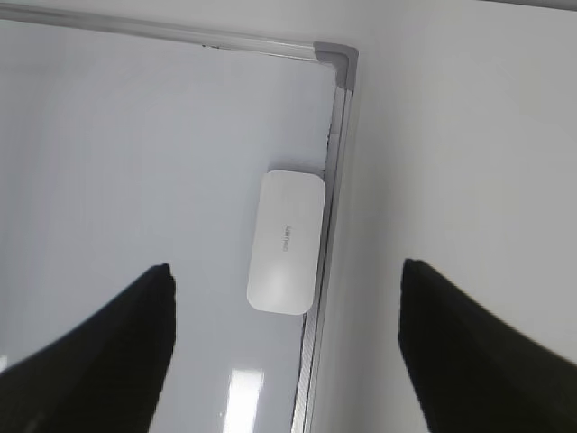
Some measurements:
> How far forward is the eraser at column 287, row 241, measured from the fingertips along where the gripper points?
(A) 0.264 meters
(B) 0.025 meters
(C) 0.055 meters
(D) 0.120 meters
(A)
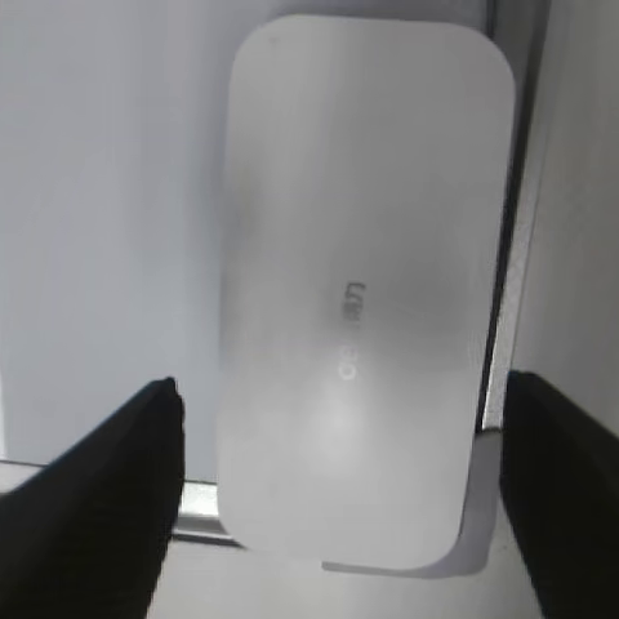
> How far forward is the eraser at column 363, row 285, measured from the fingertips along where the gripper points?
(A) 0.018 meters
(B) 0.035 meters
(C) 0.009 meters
(B)
